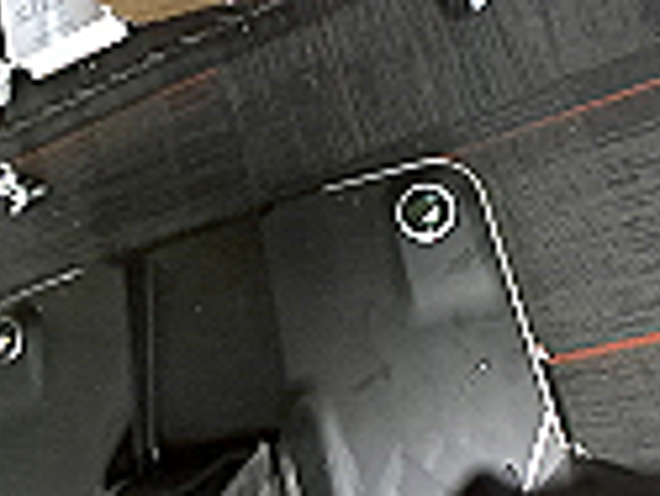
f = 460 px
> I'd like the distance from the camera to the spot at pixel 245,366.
about 503 mm
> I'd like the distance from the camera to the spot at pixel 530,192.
about 665 mm
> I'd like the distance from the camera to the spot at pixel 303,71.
about 783 mm
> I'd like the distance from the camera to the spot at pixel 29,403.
about 561 mm
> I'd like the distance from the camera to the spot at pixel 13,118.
about 711 mm
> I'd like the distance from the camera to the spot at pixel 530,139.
about 668 mm
